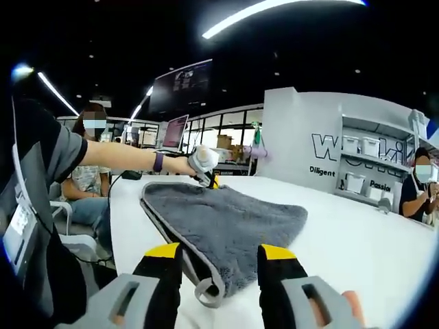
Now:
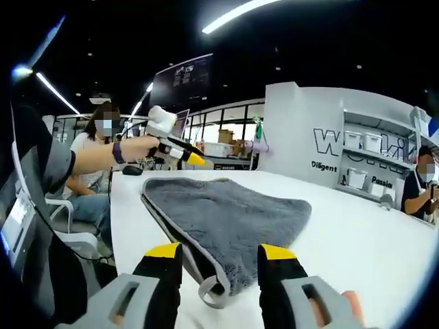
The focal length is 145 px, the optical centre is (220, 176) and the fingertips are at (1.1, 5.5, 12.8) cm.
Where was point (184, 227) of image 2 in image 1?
[182, 232]
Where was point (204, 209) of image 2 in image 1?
[202, 214]
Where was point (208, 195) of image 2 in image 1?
[205, 200]
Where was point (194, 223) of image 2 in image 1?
[191, 228]
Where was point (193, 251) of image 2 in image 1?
[190, 254]
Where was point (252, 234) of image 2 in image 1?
[249, 239]
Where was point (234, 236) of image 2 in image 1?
[231, 241]
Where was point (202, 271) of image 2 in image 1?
[198, 273]
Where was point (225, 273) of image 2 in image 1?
[220, 275]
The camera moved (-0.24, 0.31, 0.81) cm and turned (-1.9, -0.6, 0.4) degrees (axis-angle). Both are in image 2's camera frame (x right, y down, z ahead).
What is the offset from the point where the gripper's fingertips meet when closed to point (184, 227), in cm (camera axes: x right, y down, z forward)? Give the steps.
In image 1: (182, 232)
Lens distortion: small
With the camera's turn undone = (182, 232) rotated by (1.9, 0.6, -0.4) degrees = (184, 227)
Disparity in x = 184 - 184 = 0 px, too small to triangulate
Depth by eye ~ 19.6 cm
Right of the camera ~ -5.1 cm
Down from the camera ~ 7.4 cm
From the fingertips = (right, down, depth) - fingertips = (-5.1, 7.4, 19.6) - (1.1, 5.5, 12.8) = (-6.2, 1.9, 6.8) cm
Between the fingers? no
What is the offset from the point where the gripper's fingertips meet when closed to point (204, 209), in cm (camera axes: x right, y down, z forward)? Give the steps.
In image 1: (202, 214)
Lens distortion: small
With the camera's turn undone = (202, 214) rotated by (1.9, 0.6, -0.4) degrees = (204, 209)
Disparity in x = 204 - 204 = 0 px, too small to triangulate
Depth by eye ~ 26.4 cm
Right of the camera = (x - centre x) * depth / focal length = (204 - 220) * 26.4 / 145 = -2.9 cm
Down from the camera = (y - centre y) * depth / focal length = (209 - 176) * 26.4 / 145 = 6.0 cm
From the fingertips = (right, down, depth) - fingertips = (-2.9, 6.0, 26.4) - (1.1, 5.5, 12.8) = (-4.0, 0.5, 13.6) cm
Between the fingers? no
